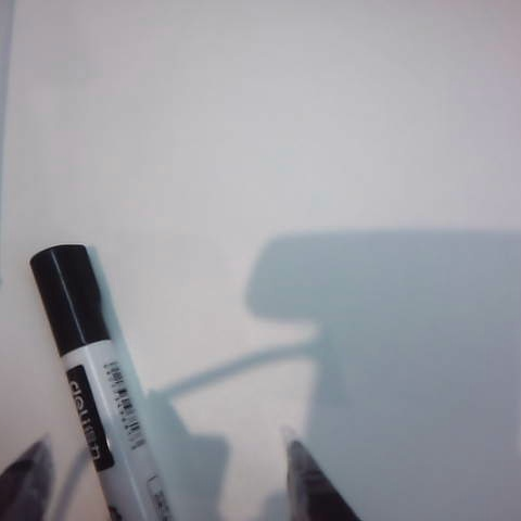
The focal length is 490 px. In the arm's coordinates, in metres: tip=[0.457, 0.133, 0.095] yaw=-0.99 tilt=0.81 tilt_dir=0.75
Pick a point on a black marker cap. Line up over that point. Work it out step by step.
Black marker cap: at (63, 274)
Spot straight below the gripper: (210, 429)
Offset right in the picture ≈ -0.041 m
Offset up in the picture ≈ 0.041 m
Picture right, in the arm's axes = (cos(yaw), sin(yaw)) = (cos(-0.99), sin(-0.99)) = (0.549, -0.836)
Picture up, in the arm's axes = (-sin(yaw), cos(yaw)) = (0.836, 0.549)
Move = offset right × picture right + offset up × picture up = -0.041 × (0.549, -0.836) + 0.041 × (0.836, 0.549) = (0.012, 0.057) m
Target = tip + move = (0.457, 0.133) + (0.012, 0.057) = (0.469, 0.190) m
Length of the move = √(0.012² + 0.057²) = 0.058 m
Lined up before the move (within 0.02 m)? 0.058 ≥ 0.02, so no
